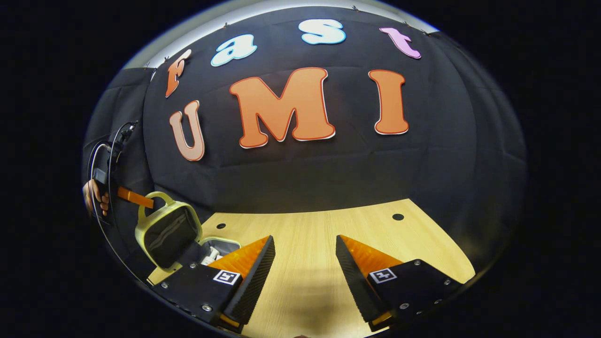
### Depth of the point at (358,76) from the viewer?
14.7 inches

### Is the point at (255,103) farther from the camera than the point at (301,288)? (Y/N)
Y

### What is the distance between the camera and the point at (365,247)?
4.6 inches

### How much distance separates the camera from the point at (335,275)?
15.0 inches

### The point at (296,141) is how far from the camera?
20.4 inches

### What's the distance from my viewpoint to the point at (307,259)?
18.2 inches

